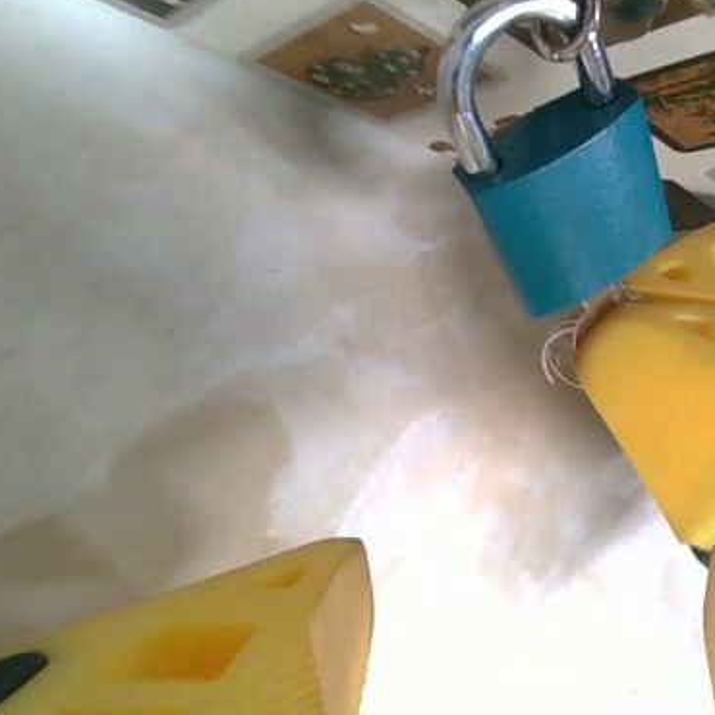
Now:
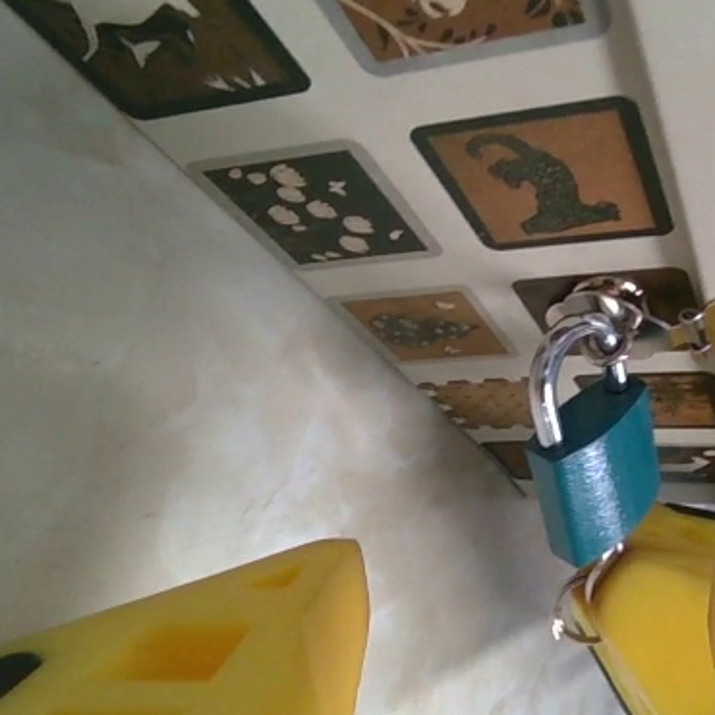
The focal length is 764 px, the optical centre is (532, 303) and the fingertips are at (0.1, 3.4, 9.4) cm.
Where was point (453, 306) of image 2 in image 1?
[375, 26]
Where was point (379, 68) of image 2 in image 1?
out of view
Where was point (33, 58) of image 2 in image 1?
out of view
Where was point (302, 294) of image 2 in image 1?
[206, 61]
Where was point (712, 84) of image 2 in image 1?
out of view
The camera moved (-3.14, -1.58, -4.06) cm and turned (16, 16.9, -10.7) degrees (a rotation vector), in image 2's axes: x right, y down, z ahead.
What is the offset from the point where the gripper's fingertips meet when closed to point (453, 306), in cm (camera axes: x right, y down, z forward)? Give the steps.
In image 1: (375, 26)
Lens distortion: small
With the camera's turn undone = (375, 26) rotated by (-16, -16.9, 10.7) degrees = (176, 189)
Shift in x = 176 - 453 = -277 px
Pixels from centre = 176 - 532 = -356 px
Depth = (focal length * move right - pixels from centre * move ahead) / shift = (764 * (-3.14) - (-356) * (-4.06)) / (-277) = (-2398.96 - 1445.36) / (-277) = -3844.32 / (-277) = 13.9 cm
Right of the camera = (x - centre x) * depth / focal length = (453 - 532) * 13.9 / 764 = -1.4 cm
Down from the camera = (y - centre y) * depth / focal length = (306 - 303) * 13.9 / 764 = 0.1 cm
From the fingertips = (right, down, depth) - fingertips = (-1.4, 0.1, 13.9) - (0.1, 3.4, 9.4) = (-1.5, -3.3, 4.5) cm
Would closing now pinch that exact spot? no
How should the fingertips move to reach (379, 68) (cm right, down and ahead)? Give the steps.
In image 1: out of view, so can't triangulate
Depth ≈ 8.6 cm
Right of the camera = (x - centre x) * depth / focal length = (379 - 532) * 8.6 / 764 = -1.7 cm
Down from the camera = (y - centre y) * depth / focal length = (68 - 303) * 8.6 / 764 = -2.6 cm
From the fingertips = (right, down, depth) - fingertips = (-1.7, -2.6, 8.6) - (0.1, 3.4, 9.4) = (-1.8, -6.0, -0.8) cm
Would closing now pinch that exact spot? no
